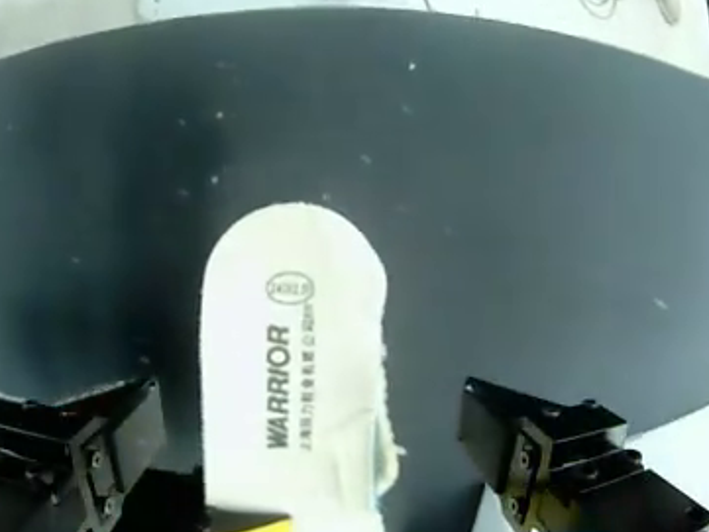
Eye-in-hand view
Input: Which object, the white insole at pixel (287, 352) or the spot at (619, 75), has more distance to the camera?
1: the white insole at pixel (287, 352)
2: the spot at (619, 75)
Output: 2
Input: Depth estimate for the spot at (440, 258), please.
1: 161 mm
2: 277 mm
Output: 2
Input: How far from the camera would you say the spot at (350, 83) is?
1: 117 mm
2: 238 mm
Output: 2
